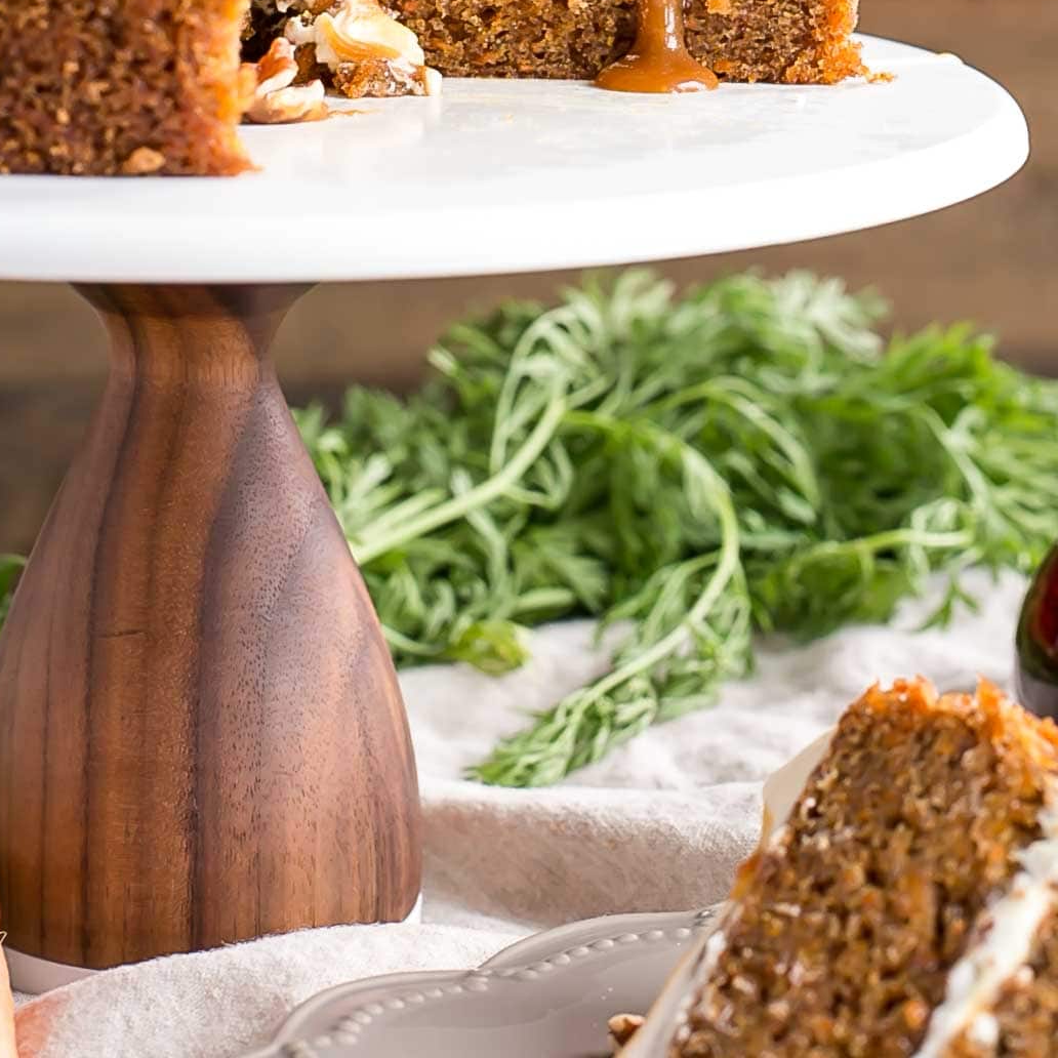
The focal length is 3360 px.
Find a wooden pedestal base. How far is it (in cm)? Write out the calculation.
Location: (190, 669)
Edge pixels: (190, 946), (195, 292)
Apparent span = sqrt((195 - 190)^2 + (946 - 292)^2) = 654 px
Physical span ≈ 11.5 cm
Distance from the camera = focal length * physical span / apparent span = 3360 * 11.5 / 654 = 59.1 cm
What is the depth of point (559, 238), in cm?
49.0
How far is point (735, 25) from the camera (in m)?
0.639
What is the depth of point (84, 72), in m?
0.542
